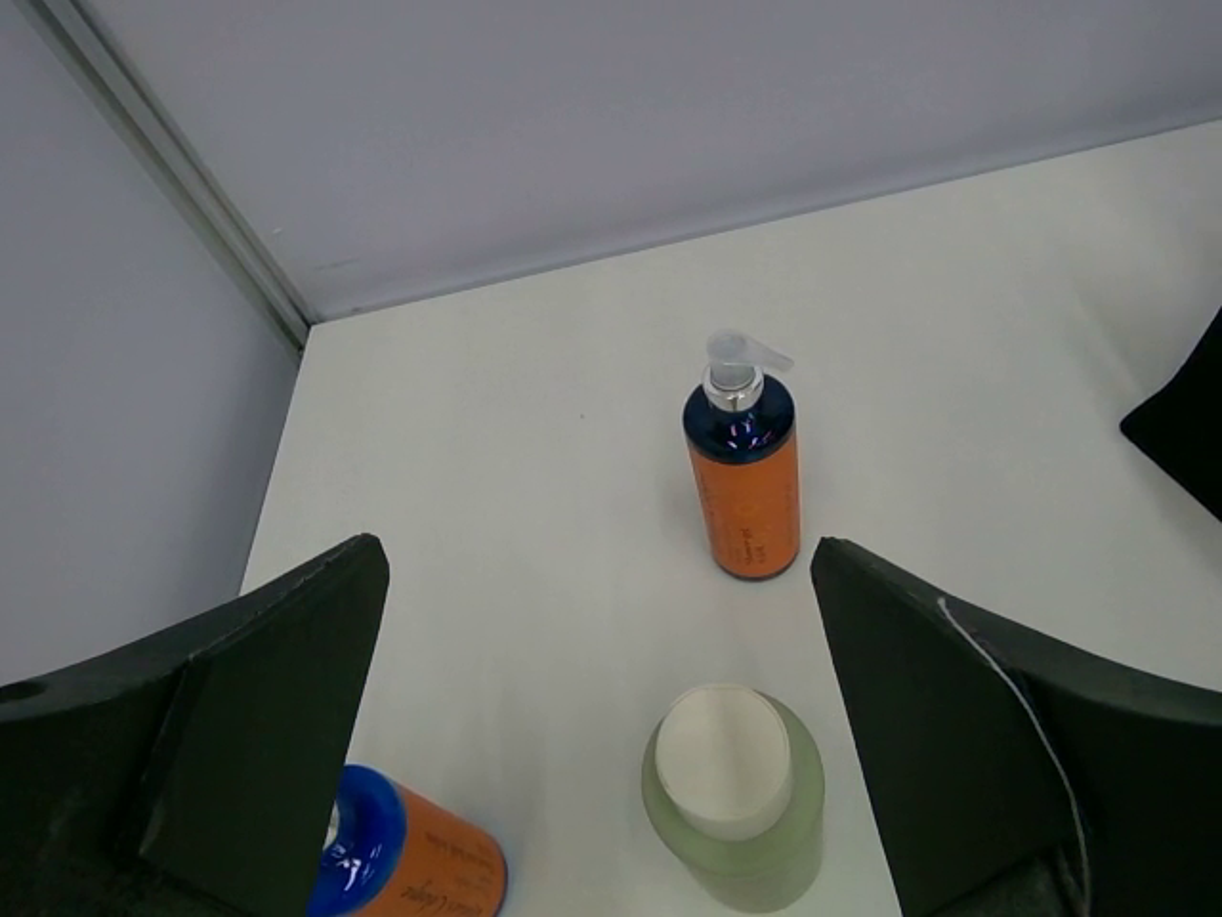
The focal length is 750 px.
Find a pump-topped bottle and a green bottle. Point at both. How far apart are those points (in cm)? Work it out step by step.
Pump-topped bottle: at (739, 428), depth ≈ 35.5 cm
Green bottle: at (732, 772), depth ≈ 24.7 cm
Gap across the image ≈ 12.2 cm
Depth gap = 35.5 - 24.7 = 10.8 cm
Straight-line distance = sqrt(gap across the image^2 + depth gap^2) = sqrt(12.2^2 + 10.8^2) = 16.3 cm
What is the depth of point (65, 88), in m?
0.52
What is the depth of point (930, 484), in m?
0.47
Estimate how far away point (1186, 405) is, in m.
0.43
